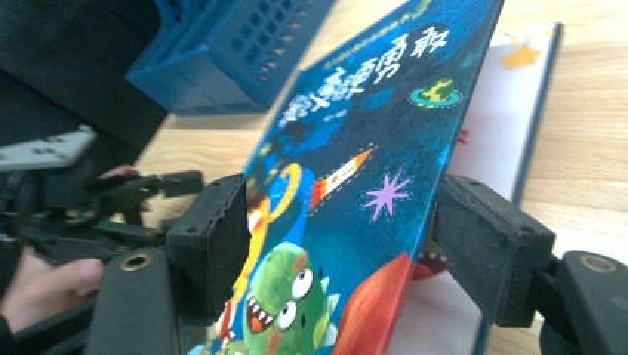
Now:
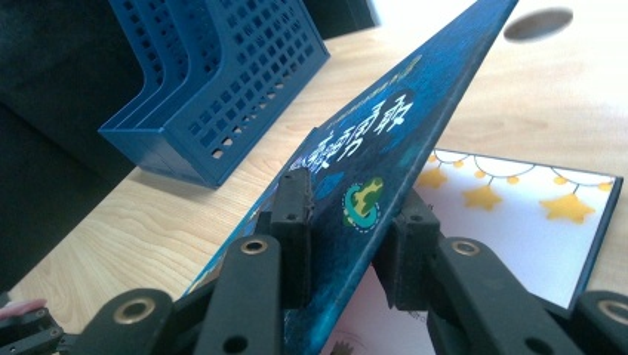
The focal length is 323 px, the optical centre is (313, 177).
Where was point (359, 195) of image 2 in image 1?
moved
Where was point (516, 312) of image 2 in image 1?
on the gripper
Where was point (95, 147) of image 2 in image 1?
[116, 115]
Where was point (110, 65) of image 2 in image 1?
[114, 27]
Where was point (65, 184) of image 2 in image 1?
[96, 155]
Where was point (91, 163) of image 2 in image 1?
[115, 132]
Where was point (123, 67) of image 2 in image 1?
[128, 27]
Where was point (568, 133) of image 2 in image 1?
out of view
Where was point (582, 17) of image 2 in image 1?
out of view
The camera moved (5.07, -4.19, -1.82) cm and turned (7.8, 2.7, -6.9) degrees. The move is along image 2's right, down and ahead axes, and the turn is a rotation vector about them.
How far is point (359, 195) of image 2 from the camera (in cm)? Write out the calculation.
In image 1: it moved, so can't triangulate
Depth ≈ 9.6 cm
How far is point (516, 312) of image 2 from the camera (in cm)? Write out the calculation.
In image 1: it moves with the camera, so can't triangulate
Depth ≈ 5.2 cm
